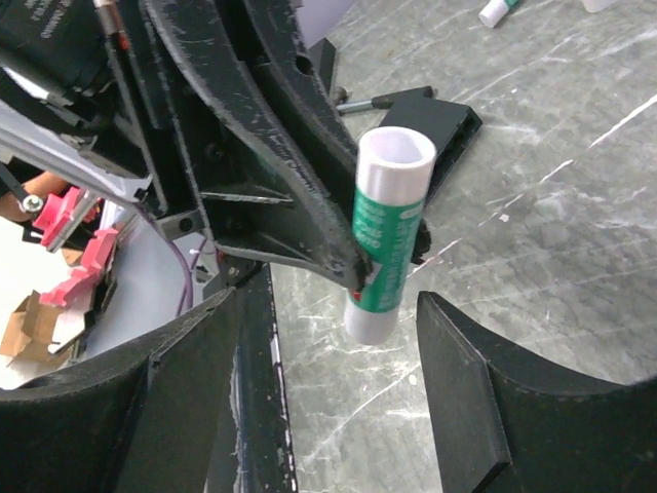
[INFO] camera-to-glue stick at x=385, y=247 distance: 0.125 meters
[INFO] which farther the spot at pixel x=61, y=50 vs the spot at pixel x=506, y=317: the spot at pixel x=506, y=317
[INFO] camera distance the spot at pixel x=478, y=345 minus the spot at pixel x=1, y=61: -0.110 meters
